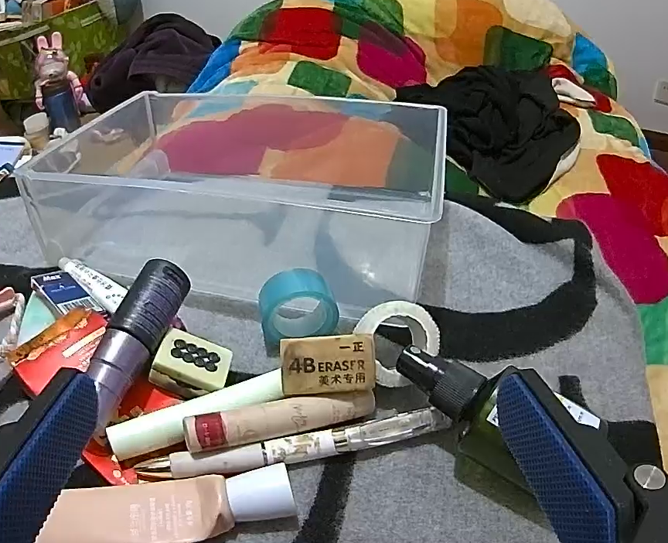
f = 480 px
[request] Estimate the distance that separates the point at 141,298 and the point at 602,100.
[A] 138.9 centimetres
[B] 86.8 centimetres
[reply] B
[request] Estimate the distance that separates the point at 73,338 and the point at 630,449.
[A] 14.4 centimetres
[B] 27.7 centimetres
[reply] B
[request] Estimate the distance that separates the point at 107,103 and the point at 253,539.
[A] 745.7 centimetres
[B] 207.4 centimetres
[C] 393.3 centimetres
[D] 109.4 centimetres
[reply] D
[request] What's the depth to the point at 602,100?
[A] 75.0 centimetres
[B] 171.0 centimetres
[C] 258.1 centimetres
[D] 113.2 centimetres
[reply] A
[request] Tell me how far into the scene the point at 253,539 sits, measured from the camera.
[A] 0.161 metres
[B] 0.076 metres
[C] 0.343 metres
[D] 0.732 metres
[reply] A
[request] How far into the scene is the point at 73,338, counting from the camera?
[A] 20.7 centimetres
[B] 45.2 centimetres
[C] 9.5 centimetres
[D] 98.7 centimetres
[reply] A
